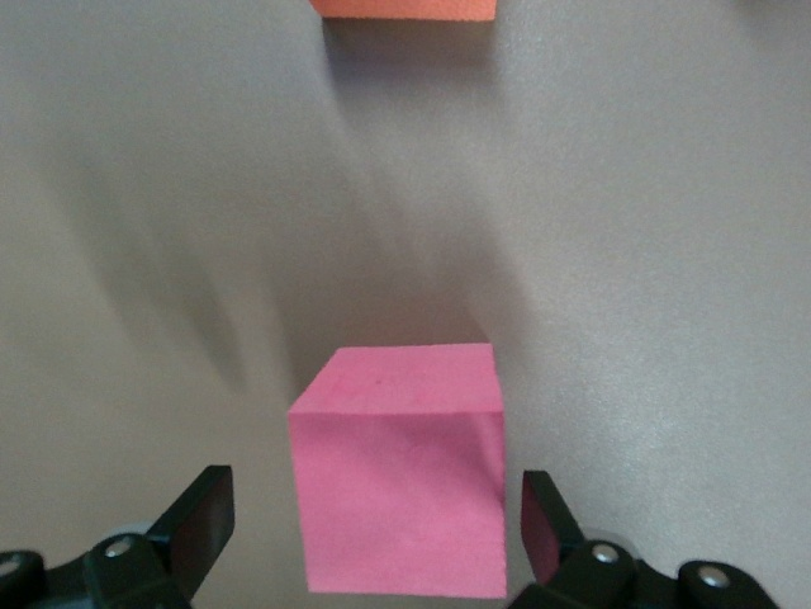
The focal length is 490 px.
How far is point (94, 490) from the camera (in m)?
0.223
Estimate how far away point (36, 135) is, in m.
0.190
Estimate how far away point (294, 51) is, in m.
0.172
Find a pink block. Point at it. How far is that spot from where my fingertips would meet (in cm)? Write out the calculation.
Where the fingertips would meet: pixel (378, 495), depth ≈ 16.4 cm
Pink block: pixel (398, 425), depth ≈ 13.2 cm
Ahead = object depth - fingertip depth = 13.2 - 16.4 = -3.2 cm
Right of the fingertips ≈ 0.7 cm
Down from the fingertips ≈ -3.1 cm
Total distance = sqrt(ahead^2 + right^2 + down^2) = sqrt((-3.2)^2 + 0.7^2 + (-3.1)^2) = 4.5 cm
